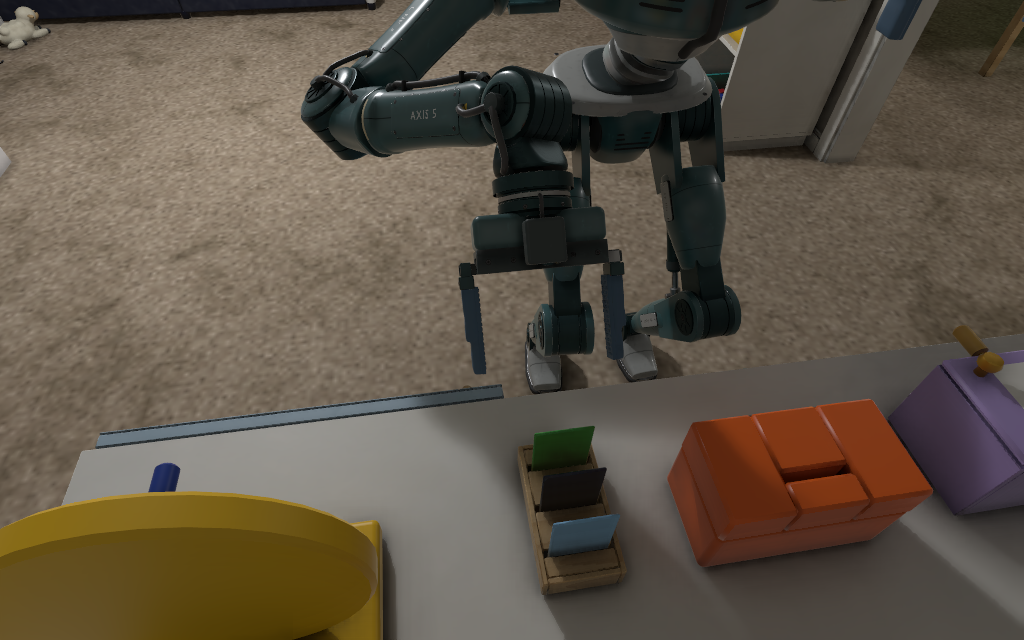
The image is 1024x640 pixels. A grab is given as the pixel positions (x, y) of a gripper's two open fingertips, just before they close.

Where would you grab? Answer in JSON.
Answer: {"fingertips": [[523, 494], [618, 483]]}

